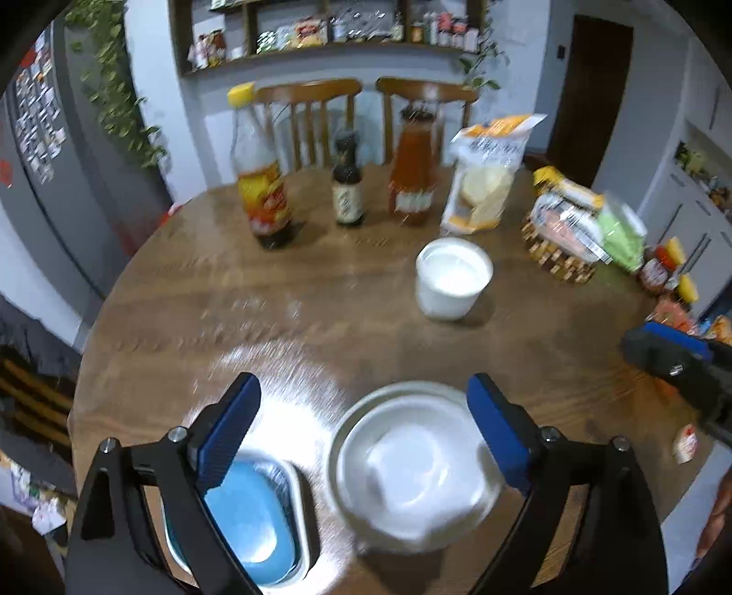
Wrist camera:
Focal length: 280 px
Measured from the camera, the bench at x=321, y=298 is 355 millimetres away.
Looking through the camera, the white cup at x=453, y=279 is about 324 millimetres away.
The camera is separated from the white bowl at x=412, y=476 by 210 millimetres.
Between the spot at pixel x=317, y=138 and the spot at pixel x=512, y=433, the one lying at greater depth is the spot at pixel x=317, y=138.
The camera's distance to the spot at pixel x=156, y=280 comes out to 380 millimetres.
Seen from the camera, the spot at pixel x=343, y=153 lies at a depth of 346 millimetres.
